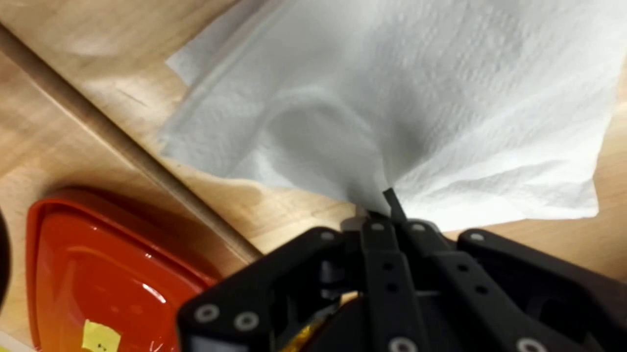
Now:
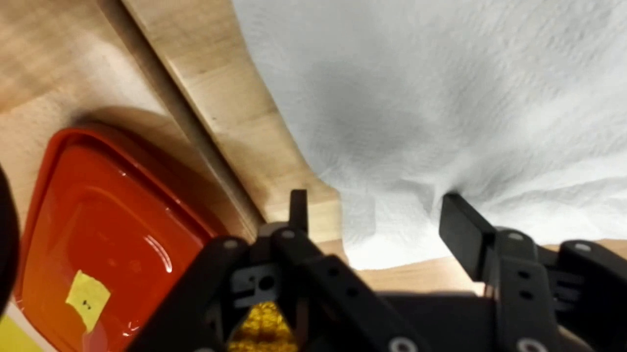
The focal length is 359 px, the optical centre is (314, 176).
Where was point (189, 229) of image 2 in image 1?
[177, 272]
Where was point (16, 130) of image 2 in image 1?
out of view
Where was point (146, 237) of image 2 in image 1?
[138, 283]
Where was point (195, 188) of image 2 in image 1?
[177, 228]
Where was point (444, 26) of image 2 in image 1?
[372, 54]
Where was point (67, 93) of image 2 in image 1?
[33, 166]
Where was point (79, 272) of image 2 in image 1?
[87, 320]
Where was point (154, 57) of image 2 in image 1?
[108, 121]
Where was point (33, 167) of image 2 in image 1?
[20, 233]
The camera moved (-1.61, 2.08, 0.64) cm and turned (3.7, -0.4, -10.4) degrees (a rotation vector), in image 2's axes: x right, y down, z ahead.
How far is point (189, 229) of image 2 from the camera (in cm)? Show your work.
Same point in image 1: (177, 272)
Lens distortion: small
Without the rotation = (177, 272) rotated by (-3.7, 0.4, 10.4) degrees = (160, 270)
Shift in y = 270 - 229 = 41 px
Pixels from centre = 270 - 176 = 94 px
Depth = (focal length × move down - pixels from centre × move ahead) / shift = (359 × 2.08 - 94 × 0.64) / 41 = (746.72 - 60.16) / 41 = 686.56 / 41 = 16.7 cm
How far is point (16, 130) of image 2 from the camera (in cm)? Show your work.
Same point in image 1: out of view, so can't triangulate
Depth ≈ 18.6 cm
